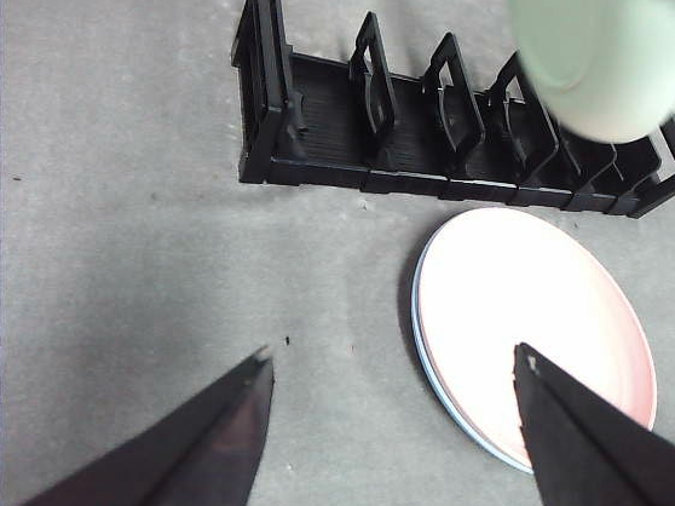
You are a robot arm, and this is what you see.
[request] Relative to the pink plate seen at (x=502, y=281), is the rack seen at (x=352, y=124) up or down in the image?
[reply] up
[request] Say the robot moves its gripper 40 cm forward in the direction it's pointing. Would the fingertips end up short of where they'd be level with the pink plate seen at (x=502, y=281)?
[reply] No.
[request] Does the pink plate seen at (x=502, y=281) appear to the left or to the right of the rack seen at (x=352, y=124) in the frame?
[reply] right
